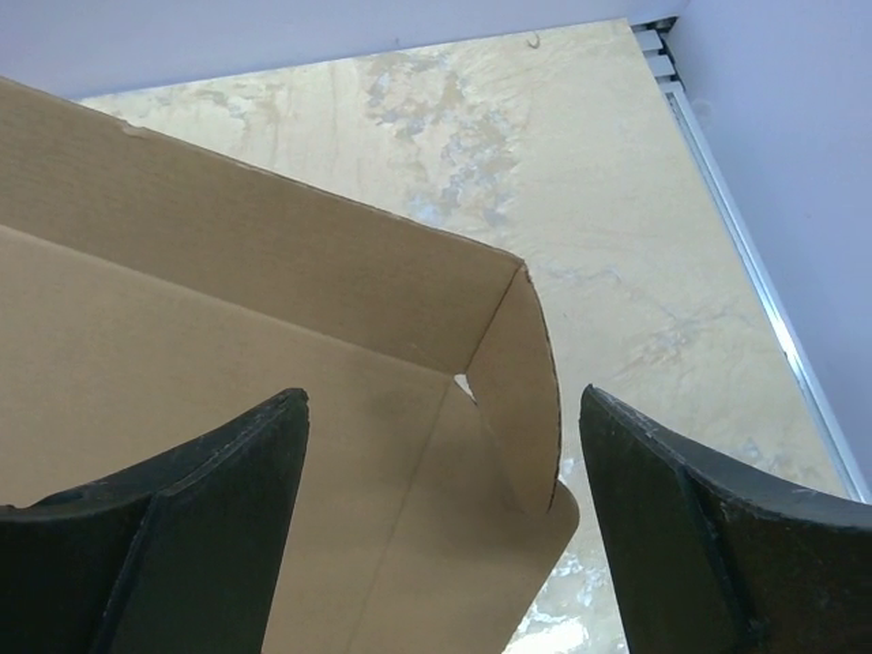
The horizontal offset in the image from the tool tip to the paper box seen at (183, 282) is 8.3 cm to the left.
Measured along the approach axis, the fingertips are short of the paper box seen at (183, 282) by 4.1 cm.
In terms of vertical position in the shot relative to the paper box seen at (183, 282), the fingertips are further down.
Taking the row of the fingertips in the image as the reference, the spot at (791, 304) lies above it.
